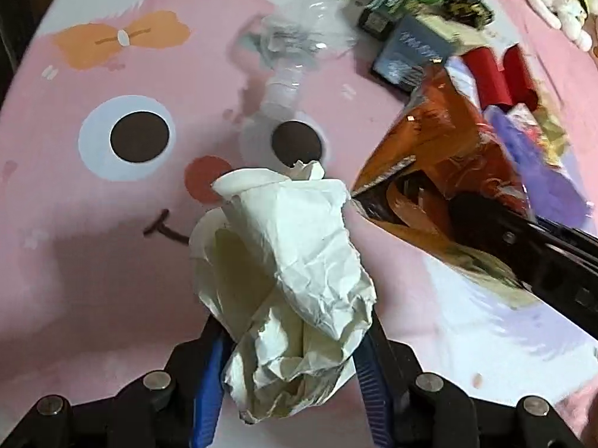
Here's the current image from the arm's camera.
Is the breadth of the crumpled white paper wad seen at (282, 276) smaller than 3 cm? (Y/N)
N
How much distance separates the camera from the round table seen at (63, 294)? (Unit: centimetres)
18 cm
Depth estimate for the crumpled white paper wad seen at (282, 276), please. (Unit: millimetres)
88 mm
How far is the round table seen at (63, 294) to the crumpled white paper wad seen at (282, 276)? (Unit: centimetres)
16 cm
